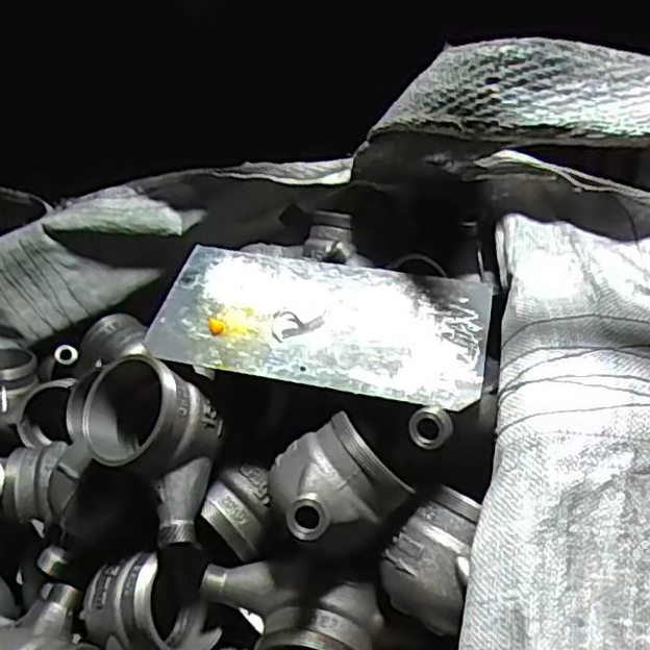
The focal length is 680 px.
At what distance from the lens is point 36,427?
0.76 metres

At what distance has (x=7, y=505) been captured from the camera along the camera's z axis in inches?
24.40

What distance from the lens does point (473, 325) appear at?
502 millimetres

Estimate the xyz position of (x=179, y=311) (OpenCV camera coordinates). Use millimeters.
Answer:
(-110, -10, 515)

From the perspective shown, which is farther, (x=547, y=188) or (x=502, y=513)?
(x=547, y=188)

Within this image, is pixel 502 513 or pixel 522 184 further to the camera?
pixel 522 184

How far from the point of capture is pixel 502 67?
40.6 cm

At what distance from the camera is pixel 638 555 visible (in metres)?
0.38

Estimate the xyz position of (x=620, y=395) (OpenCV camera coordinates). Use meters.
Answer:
(0.180, 0.043, 0.417)

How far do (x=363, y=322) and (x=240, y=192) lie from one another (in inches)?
11.27

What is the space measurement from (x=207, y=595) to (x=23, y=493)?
0.22 m

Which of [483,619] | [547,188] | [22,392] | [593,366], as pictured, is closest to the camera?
[483,619]

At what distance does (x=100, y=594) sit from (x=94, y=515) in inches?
2.41

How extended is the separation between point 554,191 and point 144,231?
1.499ft

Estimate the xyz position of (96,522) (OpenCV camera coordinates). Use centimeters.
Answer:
(-17.7, 15.3, 52.9)

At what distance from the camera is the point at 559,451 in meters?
0.40

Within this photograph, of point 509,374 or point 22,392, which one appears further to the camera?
point 22,392

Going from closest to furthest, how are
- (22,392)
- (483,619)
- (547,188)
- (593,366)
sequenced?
(483,619), (593,366), (547,188), (22,392)

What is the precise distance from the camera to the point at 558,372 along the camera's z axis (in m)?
0.43

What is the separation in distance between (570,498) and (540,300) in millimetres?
146

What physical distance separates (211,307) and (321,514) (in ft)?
0.62

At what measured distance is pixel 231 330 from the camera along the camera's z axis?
504mm

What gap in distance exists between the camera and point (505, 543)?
38.3 cm
